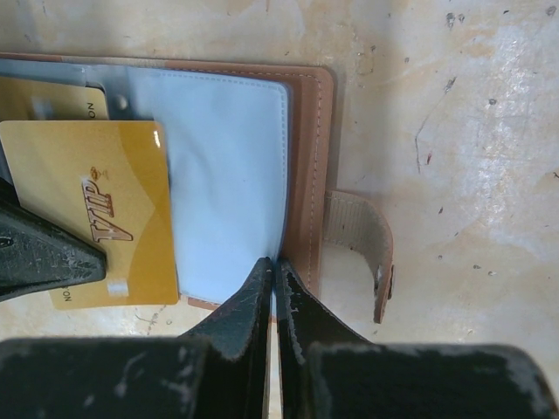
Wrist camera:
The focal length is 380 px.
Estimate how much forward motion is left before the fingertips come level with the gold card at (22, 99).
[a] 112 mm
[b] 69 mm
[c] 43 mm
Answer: [c] 43 mm
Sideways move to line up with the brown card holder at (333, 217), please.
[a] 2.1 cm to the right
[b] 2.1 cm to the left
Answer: [a] 2.1 cm to the right
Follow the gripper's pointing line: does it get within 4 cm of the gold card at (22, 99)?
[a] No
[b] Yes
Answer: [a] No
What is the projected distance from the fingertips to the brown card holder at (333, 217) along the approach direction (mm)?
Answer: 8 mm
